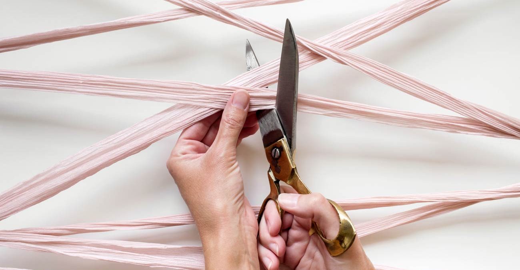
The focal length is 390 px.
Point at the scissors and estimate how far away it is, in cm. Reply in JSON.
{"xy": [285, 141], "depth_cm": 36.8}
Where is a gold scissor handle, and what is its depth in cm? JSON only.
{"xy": [294, 180], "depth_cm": 35.8}
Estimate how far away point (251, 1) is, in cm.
41.6
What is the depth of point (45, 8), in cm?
45.2
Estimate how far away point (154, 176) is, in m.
0.45
